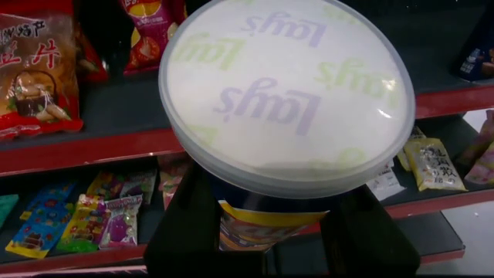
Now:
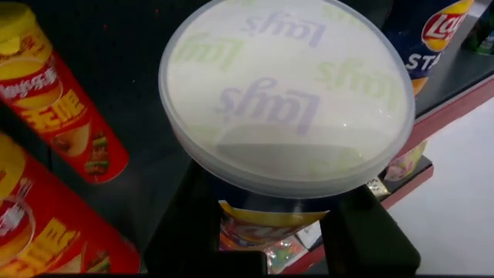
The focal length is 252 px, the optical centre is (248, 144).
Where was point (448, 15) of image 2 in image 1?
out of view
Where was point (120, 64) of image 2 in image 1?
out of view
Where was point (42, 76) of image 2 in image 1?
out of view
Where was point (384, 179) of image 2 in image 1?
[464, 177]
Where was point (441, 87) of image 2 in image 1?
out of view
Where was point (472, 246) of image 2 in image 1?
out of view
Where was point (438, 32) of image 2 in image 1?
out of view
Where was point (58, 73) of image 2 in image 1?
out of view
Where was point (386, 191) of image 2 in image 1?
[463, 188]
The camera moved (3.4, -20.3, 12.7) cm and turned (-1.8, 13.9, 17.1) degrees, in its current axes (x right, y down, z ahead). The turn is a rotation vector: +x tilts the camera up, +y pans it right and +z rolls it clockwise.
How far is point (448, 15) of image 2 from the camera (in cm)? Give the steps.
Match in image 1: out of view, so can't triangulate
Depth by eye ≈ 23.2 cm
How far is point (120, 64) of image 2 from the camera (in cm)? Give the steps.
Match in image 1: out of view, so can't triangulate
Depth by eye ≈ 40.0 cm
